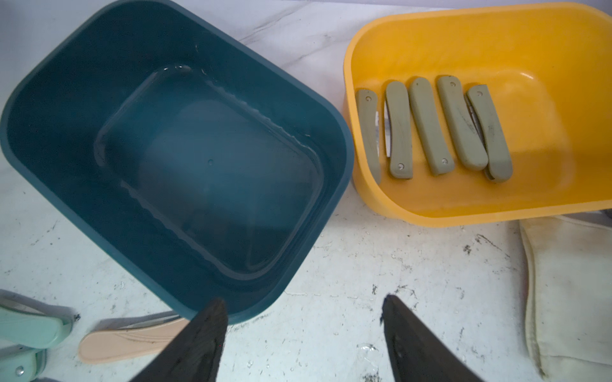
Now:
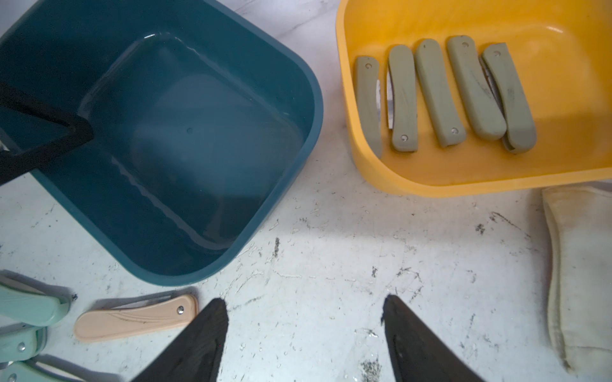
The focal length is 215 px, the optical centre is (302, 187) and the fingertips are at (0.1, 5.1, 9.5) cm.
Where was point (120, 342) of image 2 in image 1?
[126, 362]
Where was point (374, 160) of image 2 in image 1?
[374, 186]
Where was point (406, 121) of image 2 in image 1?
[402, 151]
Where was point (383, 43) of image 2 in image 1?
[381, 78]
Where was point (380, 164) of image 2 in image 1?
[379, 190]
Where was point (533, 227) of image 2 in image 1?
[512, 248]
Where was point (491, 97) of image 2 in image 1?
[475, 132]
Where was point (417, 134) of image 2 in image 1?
[412, 162]
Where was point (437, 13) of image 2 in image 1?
[429, 55]
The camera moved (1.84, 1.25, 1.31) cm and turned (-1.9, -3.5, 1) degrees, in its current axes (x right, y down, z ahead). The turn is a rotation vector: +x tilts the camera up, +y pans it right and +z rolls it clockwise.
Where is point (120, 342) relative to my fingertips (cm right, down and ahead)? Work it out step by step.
Match in image 1: (126, 362)
Lens distortion: small
Corrected for the turn = (126, 362) rotated by (1.9, 3.5, -1) degrees = (154, 346)
Parallax in x = 154 - 120 = 34 px
Pixels from centre = 154 - 302 = -148 px
Depth = (focal length × move right - pixels from centre × move ahead) / parallax = (215 × 1.84 - (-148) × 1.31) / 34 = (395.6 - (-193.88)) / 34 = 589.48 / 34 = 17.3 cm
Right of the camera ≈ -14.6 cm
Down from the camera ≈ 11.6 cm
From the fingertips = (right, down, depth) - fingertips = (-14.6, 11.6, 17.3) - (0.1, 5.1, 9.5) = (-14.7, 6.5, 7.8) cm
Between the fingers? no
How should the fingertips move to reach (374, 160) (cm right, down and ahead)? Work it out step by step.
Match in image 1: (374, 186)
Lens distortion: small, but non-square pixels can throw off triangulation
Estimated depth ≈ 13.1 cm
Right of the camera = (x - centre x) × depth / focal length = (374 - 302) × 13.1 / 215 = 4.4 cm
Down from the camera = (y - centre y) × depth / focal length = (160 - 187) × 13.1 / 215 = -1.6 cm
From the fingertips = (right, down, depth) - fingertips = (4.4, -1.6, 13.1) - (0.1, 5.1, 9.5) = (4.3, -6.7, 3.6) cm
Between the fingers? no
